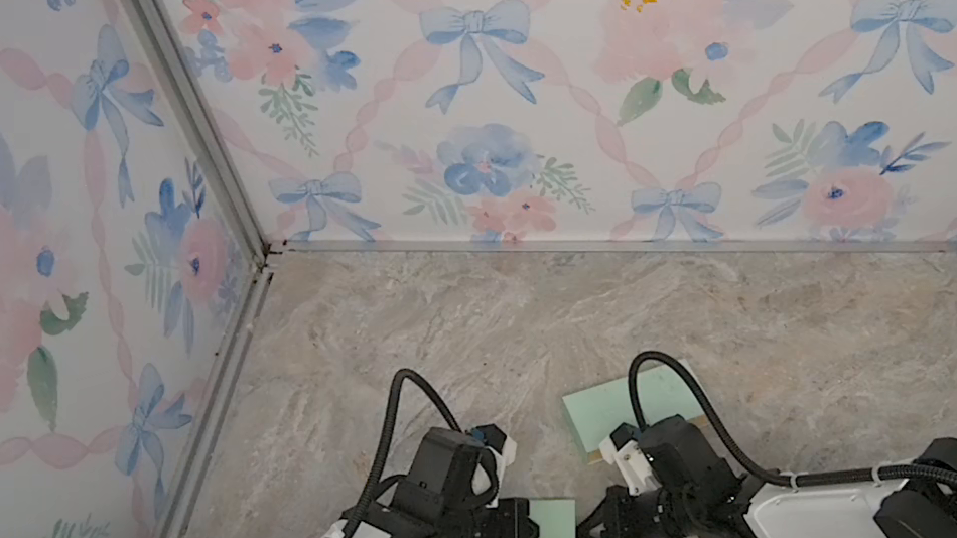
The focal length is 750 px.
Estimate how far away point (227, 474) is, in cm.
98.1
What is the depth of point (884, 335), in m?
1.129
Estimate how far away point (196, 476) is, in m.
1.000
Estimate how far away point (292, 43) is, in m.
0.998
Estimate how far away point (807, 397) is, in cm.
105.4
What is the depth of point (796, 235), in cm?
126.4
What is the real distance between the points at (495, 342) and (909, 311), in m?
0.632
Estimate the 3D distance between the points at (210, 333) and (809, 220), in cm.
96.3
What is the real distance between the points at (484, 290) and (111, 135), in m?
0.526
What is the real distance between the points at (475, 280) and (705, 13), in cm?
51.5
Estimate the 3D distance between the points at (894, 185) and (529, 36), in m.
0.619
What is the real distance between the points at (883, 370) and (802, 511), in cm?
53.2
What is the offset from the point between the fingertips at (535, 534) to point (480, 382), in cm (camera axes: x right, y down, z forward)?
-8.8, -16.5, 18.4
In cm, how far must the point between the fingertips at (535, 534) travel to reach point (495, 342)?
32.7
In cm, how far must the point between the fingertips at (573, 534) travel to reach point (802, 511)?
34.6
